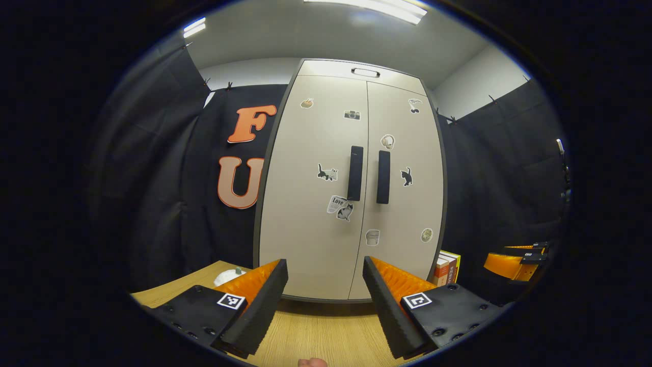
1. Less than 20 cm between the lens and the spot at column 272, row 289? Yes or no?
yes
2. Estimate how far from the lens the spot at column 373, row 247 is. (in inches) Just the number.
15.8
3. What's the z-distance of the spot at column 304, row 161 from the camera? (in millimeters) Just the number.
424
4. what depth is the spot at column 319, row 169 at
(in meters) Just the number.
0.422
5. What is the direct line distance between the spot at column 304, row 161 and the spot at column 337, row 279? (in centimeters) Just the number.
38.5
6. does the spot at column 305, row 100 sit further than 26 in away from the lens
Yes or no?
no
